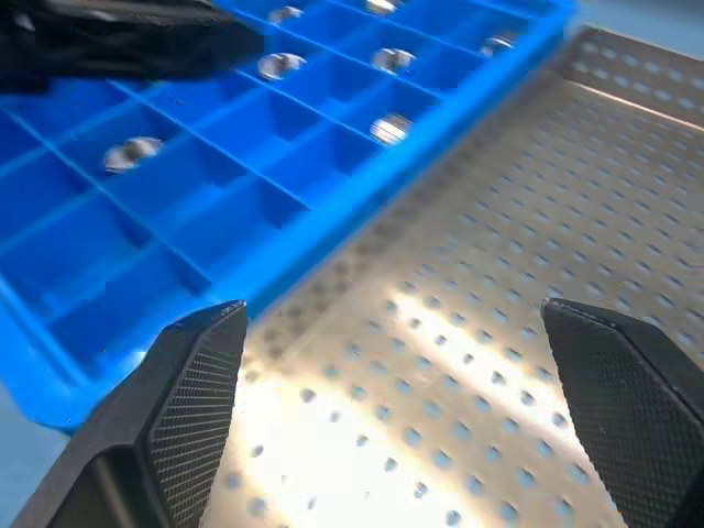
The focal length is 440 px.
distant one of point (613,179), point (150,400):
point (613,179)
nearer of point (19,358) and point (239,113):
point (19,358)
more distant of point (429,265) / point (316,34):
point (316,34)
